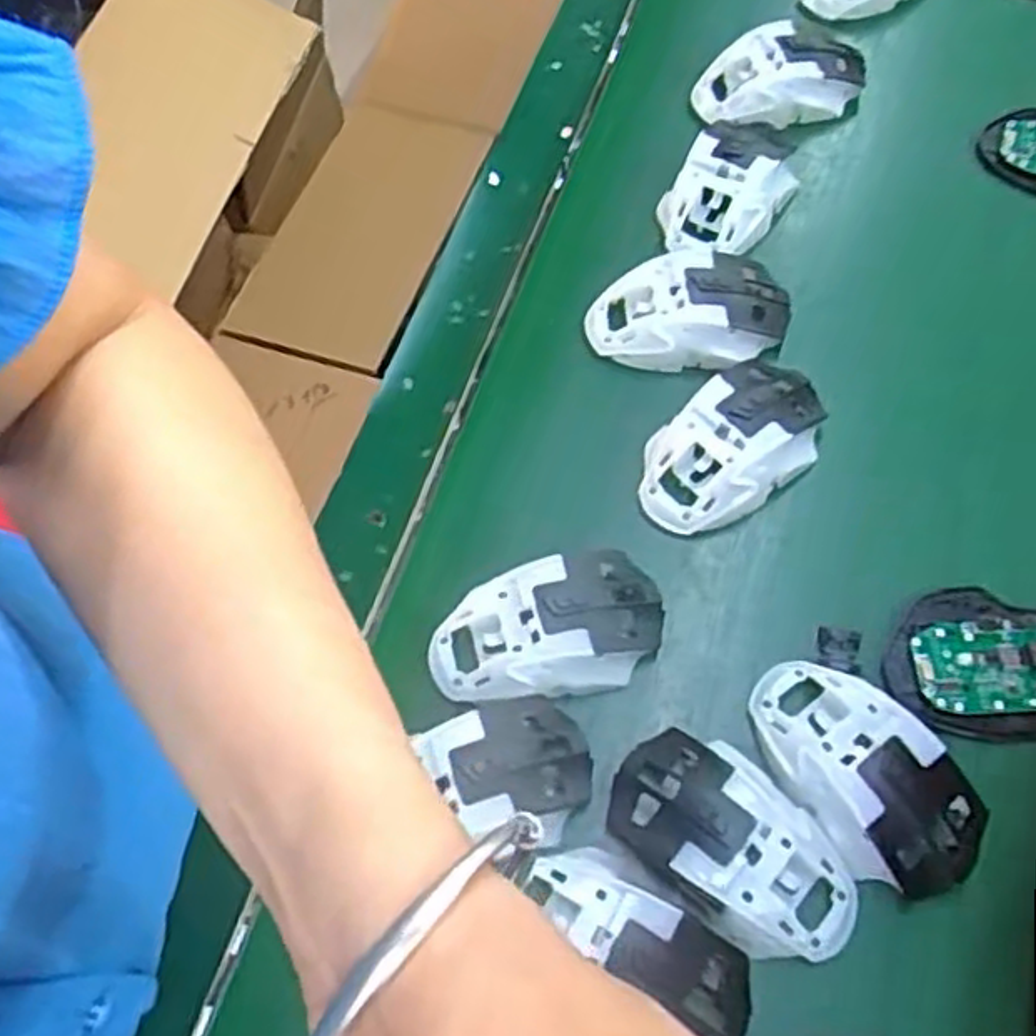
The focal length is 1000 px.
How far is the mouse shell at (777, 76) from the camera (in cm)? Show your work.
Endpoints: (699, 77), (864, 89)
Real size ≈ 10.9 cm
Apparent size = √((864 − 699)² + (89 − 77)²) = 165 px
Depth = focal length × real size ÷ apparent size = 1000 × 10.9 ÷ 165 = 66.1 cm
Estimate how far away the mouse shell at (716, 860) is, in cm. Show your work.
Endpoints: (629, 752), (845, 948)
Real size ≈ 12.9 cm
Apparent size = √((845 − 629)² + (948 − 752)²) = 292 px
Depth = focal length × real size ÷ apparent size = 1000 × 12.9 ÷ 292 = 44.2 cm
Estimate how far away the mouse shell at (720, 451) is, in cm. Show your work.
Endpoints: (644, 516), (810, 383)
Real size ≈ 11.4 cm
Apparent size = √((810 − 644)² + (516 − 383)²) = 213 px
Depth = focal length × real size ÷ apparent size = 1000 × 11.4 ÷ 213 = 53.5 cm
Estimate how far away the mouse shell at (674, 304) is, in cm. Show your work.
Endpoints: (584, 315), (791, 315)
Real size ≈ 11.9 cm
Apparent size = 791 − 584 = 207 px
Depth = focal length × real size ÷ apparent size = 1000 × 11.9 ÷ 207 = 57.5 cm
